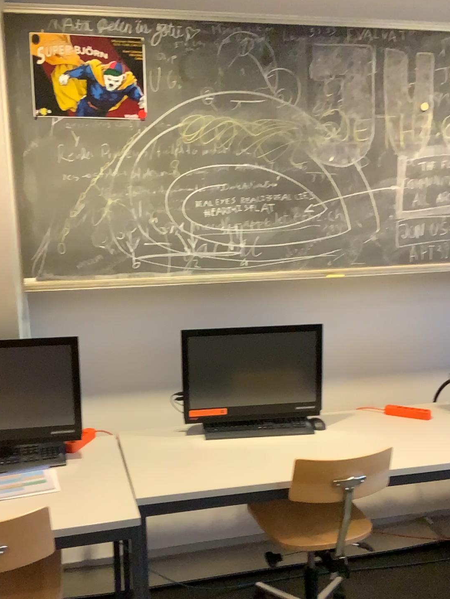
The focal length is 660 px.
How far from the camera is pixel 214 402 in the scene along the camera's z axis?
8.76 ft

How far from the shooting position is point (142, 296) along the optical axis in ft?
9.55

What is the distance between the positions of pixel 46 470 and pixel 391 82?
6.84 ft

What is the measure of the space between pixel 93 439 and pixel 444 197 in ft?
6.01

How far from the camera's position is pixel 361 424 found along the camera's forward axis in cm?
275

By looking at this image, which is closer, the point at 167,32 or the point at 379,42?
the point at 167,32

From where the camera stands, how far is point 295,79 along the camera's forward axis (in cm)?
273

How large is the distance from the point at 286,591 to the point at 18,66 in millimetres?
2294

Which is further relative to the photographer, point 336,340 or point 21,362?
point 336,340

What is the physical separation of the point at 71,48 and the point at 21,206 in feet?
2.03

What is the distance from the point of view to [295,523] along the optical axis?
93.3 inches

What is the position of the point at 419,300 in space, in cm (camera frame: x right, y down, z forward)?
(95, 0, 325)

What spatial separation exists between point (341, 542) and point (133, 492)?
2.63 ft

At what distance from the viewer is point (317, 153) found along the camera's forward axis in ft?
9.14

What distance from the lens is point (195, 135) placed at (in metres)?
2.65

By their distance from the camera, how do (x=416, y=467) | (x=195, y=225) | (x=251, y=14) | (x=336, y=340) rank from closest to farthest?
1. (x=416, y=467)
2. (x=195, y=225)
3. (x=251, y=14)
4. (x=336, y=340)

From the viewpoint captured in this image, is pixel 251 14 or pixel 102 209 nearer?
pixel 102 209

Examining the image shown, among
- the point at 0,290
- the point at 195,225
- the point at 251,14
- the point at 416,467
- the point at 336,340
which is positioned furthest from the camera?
the point at 336,340

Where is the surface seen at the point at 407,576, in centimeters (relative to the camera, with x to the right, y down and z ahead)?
(80, 122, 288)

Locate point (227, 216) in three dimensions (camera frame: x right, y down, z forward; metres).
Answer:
(0.01, -0.34, 2.72)

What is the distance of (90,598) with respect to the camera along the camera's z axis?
275cm

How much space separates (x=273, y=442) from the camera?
8.09ft

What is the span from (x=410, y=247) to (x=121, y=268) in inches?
50.0
